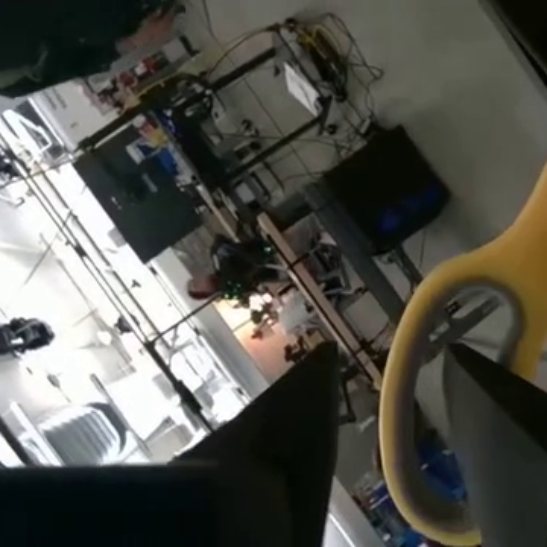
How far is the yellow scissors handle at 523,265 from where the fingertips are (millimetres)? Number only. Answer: 35
